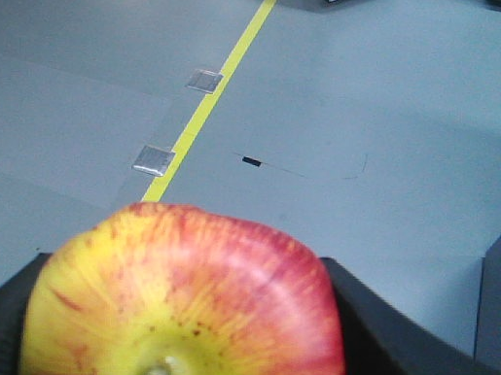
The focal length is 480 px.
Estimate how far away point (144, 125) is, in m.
1.757
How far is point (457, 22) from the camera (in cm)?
203.1
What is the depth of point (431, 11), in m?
2.095
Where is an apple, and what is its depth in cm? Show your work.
Location: (177, 311)
Edge pixels: (26, 310), (337, 310)
Size in the image = 337 - 26 = 311 px
Actual size: about 6.3 cm
Depth = focal length * actual size / size in the image = 480 * 6.3 / 311 = 9.7 cm
